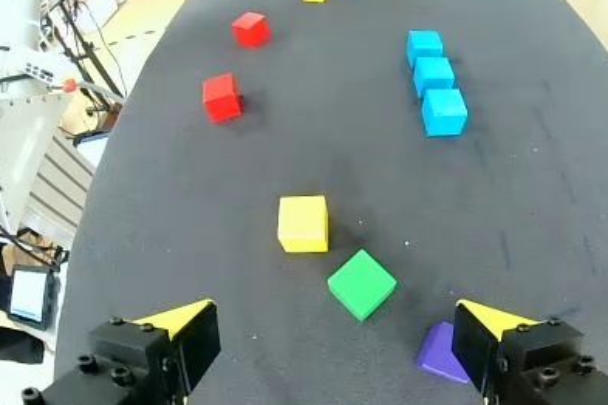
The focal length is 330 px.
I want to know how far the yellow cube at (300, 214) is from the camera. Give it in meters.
0.210 meters.

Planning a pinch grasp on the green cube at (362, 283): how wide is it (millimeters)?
32 millimeters.

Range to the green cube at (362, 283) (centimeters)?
18.8 centimeters.

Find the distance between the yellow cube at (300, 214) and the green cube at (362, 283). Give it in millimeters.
60 millimeters.

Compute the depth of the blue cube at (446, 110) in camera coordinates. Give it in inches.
9.9 inches.

